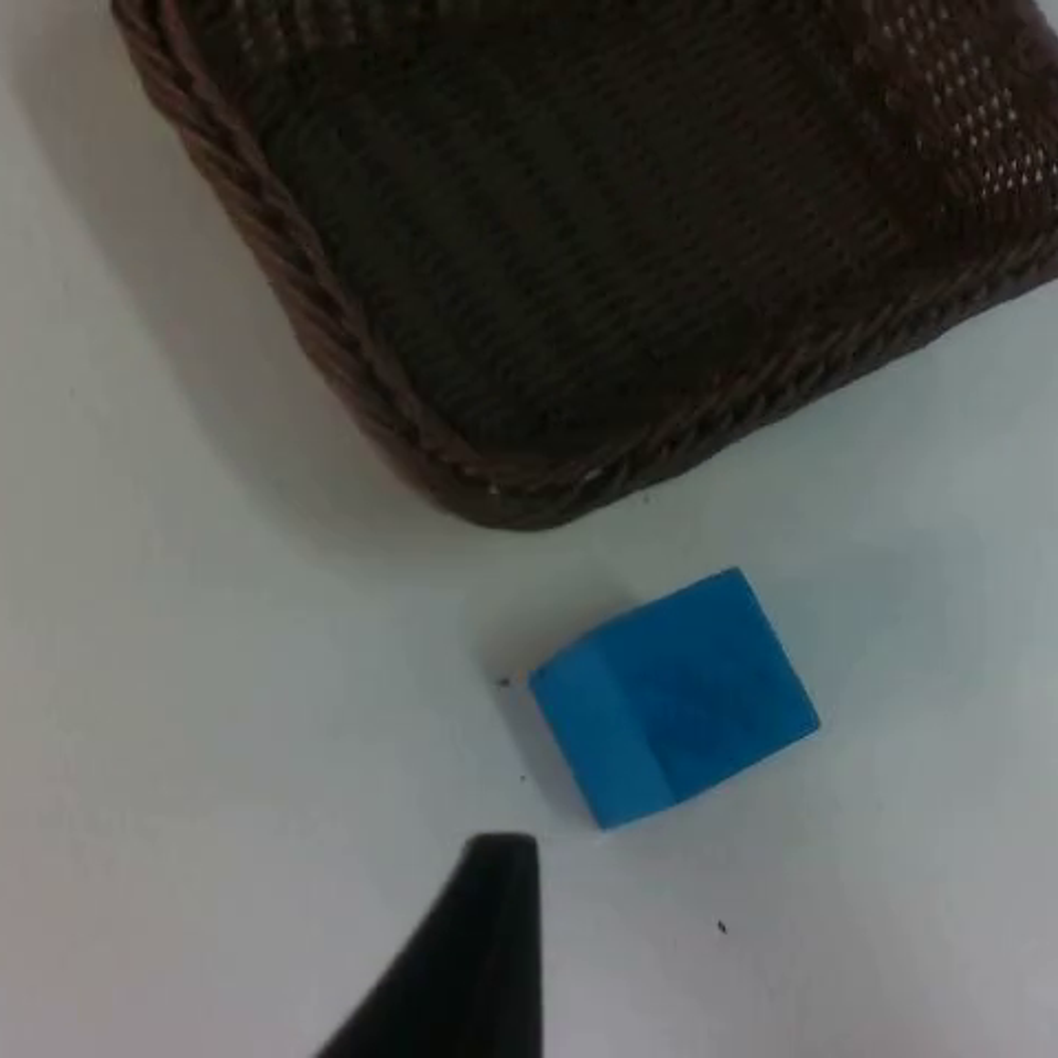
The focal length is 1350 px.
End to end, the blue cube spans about 0.068 m.
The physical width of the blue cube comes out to 0.048 m.
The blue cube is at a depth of 0.337 m.
